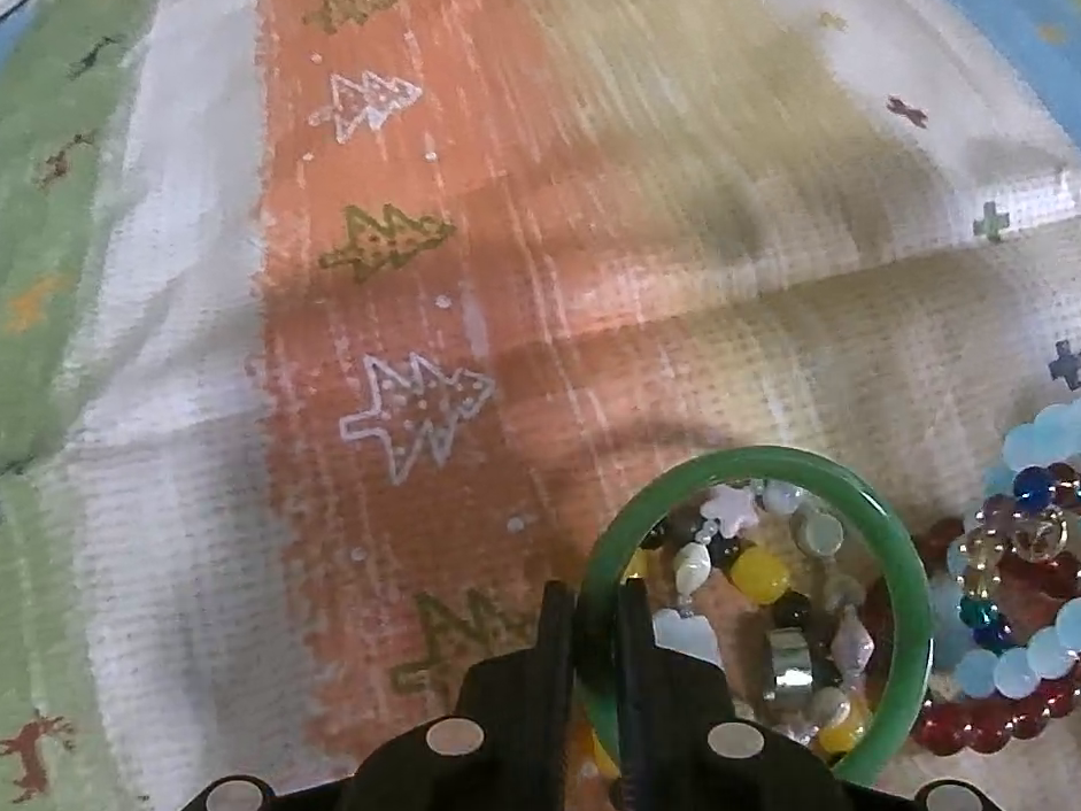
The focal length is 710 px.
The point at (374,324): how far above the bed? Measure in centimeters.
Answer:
0.0
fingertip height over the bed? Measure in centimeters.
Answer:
3.0
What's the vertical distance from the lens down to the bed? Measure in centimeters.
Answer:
16.4
